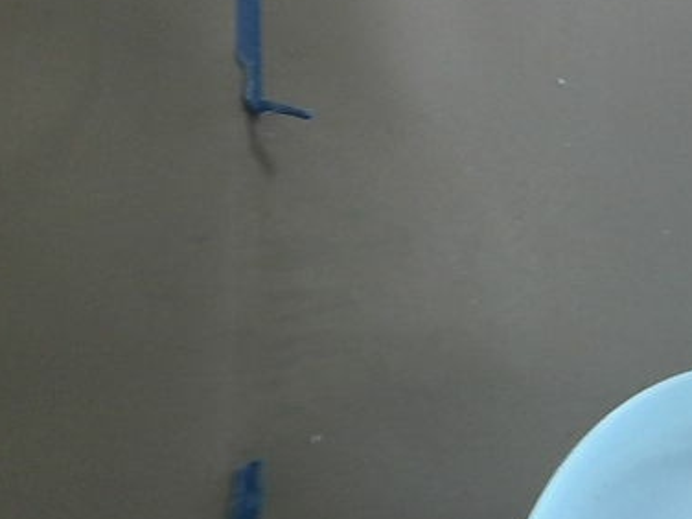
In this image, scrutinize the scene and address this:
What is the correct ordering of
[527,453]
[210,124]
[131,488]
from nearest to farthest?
[131,488]
[527,453]
[210,124]

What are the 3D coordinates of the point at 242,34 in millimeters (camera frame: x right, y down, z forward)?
(-41, -89, 349)

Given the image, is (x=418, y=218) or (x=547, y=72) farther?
(x=547, y=72)

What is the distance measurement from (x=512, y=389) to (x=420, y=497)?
51 millimetres

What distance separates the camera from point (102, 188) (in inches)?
11.51

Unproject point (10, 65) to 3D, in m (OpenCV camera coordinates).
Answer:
(-0.117, -0.068, 0.316)

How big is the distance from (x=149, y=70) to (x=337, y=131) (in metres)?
0.072

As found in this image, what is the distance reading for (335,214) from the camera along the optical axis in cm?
30.6

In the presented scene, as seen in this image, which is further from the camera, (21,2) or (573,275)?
(21,2)

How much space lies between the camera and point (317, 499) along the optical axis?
9.57 inches

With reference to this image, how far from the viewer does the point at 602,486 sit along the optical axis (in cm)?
20.1

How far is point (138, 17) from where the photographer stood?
34.3 cm

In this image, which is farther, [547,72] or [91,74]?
[547,72]

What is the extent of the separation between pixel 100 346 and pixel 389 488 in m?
0.095

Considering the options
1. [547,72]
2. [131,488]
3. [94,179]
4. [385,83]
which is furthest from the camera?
[547,72]

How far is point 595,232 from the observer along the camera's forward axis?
0.326 meters

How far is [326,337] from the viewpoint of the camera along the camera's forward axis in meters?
0.275

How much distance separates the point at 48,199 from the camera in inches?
11.26

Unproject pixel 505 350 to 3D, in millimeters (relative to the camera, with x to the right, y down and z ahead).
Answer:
(54, 31, 285)

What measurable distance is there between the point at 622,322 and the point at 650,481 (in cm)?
10.3

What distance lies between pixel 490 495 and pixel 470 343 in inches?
2.11

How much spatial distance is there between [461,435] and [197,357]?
0.084 metres

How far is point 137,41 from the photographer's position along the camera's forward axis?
1.101 feet
